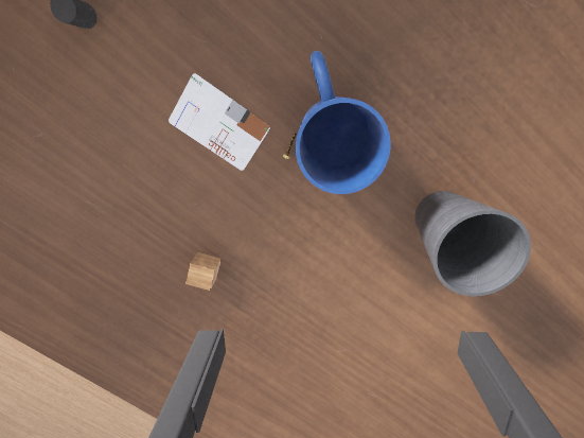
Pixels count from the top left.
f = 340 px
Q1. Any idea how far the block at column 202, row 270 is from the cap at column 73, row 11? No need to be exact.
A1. around 25 cm

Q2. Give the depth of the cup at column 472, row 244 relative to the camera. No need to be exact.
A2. around 33 cm

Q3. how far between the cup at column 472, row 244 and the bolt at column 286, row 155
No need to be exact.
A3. around 20 cm

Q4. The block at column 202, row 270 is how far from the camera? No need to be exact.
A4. around 37 cm

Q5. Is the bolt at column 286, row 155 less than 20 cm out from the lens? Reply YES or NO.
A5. NO

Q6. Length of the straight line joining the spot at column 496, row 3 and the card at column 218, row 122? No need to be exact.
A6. around 27 cm

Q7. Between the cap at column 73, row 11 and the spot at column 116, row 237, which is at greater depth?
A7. the spot at column 116, row 237

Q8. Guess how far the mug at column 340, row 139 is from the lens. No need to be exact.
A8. around 33 cm

